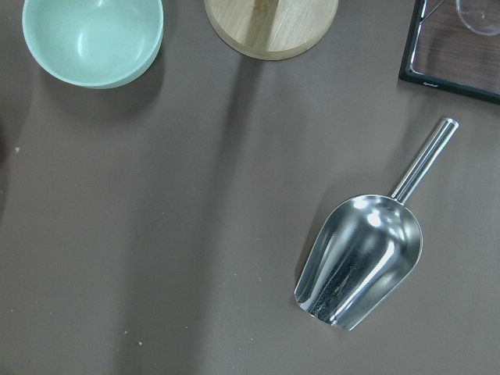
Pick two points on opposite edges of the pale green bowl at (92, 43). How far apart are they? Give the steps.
Real span ≈ 12.8 cm
Opposite edges: (27, 44), (160, 44)
Apparent span = 160 - 27 = 133 px
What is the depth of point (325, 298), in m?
0.38
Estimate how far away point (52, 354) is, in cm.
38.1
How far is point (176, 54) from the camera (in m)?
0.40
